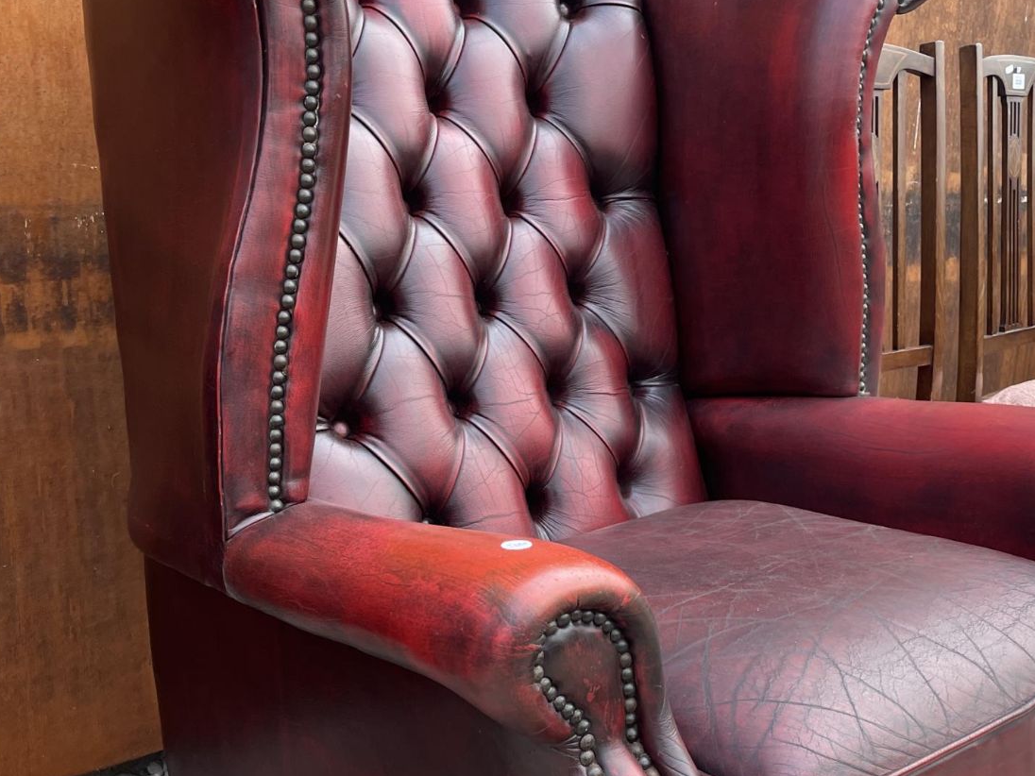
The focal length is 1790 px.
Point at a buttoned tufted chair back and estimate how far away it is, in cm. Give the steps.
Position in the image: (449, 187)
Opposite edges: (101, 122), (877, 274)
Span in the image = √((877 - 101)² + (274 - 122)²) = 791 px
Real span ≈ 72.3 cm
Distance = focal length × real span / span in the image = 1790 × 72.3 / 791 = 163.6 cm
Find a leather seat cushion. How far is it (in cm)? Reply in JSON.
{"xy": [877, 687], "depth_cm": 128.9}
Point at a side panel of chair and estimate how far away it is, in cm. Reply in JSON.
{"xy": [213, 149], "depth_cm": 132.1}
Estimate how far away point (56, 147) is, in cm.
176.3
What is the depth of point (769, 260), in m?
1.772
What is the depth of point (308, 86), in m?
1.322
